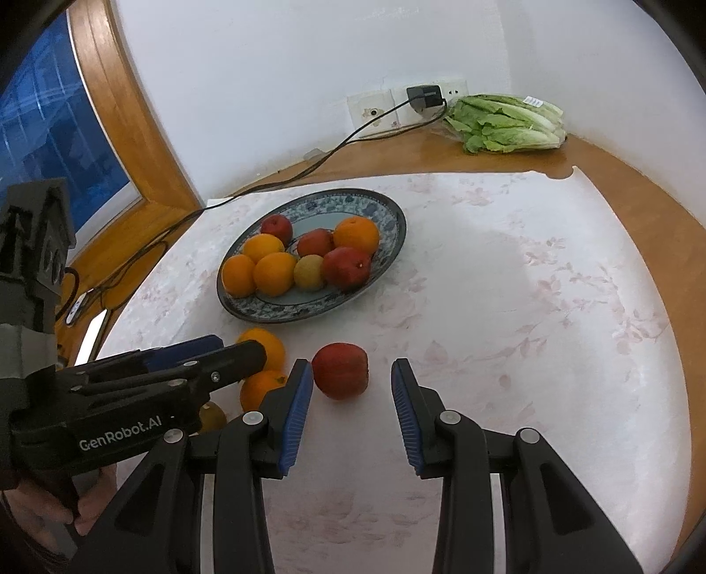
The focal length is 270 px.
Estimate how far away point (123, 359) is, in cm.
12.0
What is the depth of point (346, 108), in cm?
41.7
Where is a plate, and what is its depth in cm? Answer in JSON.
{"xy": [324, 208], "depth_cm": 28.2}
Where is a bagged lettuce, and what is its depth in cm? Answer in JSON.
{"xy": [491, 122], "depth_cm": 30.0}
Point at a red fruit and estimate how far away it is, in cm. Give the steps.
Location: (339, 365)
Edge pixels: (336, 342), (345, 398)
Span in the image = √((345 - 336)² + (398 - 342)²) = 57 px
Physical span ≈ 3.0 cm
Depth = focal length × physical span / span in the image = 270 × 3.0 / 57 = 14.2 cm
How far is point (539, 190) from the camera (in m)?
0.227
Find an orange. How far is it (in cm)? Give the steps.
Location: (356, 232)
Edge pixels: (335, 228), (379, 239)
Span in the image = √((379 - 335)² + (239 - 228)²) = 45 px
Physical span ≈ 3.4 cm
Depth = focal length × physical span / span in the image = 270 × 3.4 / 45 = 20.4 cm
